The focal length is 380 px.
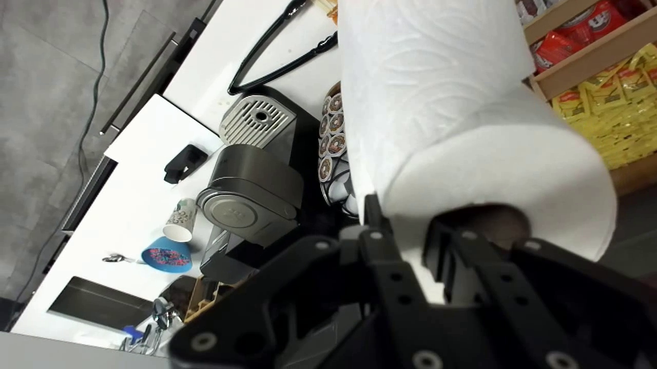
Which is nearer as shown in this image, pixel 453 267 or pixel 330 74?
pixel 453 267

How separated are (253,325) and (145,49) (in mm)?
1968

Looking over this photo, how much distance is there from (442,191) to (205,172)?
1017 millimetres

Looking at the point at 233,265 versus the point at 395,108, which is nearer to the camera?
the point at 395,108

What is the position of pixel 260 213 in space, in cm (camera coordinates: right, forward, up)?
(-12.7, 67.7, -4.9)

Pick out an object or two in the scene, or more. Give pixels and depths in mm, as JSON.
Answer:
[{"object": "core", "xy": [505, 226], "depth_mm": 147}]

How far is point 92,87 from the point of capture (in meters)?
1.910

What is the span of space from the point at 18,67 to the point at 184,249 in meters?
1.393

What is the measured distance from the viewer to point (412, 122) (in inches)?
5.58

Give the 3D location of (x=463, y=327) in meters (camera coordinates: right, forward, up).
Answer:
(0.032, 0.092, -0.034)

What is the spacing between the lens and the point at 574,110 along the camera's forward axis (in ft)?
1.591

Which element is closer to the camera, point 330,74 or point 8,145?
point 330,74

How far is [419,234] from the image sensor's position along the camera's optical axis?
5.98 inches

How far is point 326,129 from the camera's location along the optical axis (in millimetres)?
776

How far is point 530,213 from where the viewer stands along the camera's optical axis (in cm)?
14.6

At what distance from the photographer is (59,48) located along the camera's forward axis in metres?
1.753

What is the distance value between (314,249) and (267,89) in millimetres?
785

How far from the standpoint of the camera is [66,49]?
176.1 centimetres
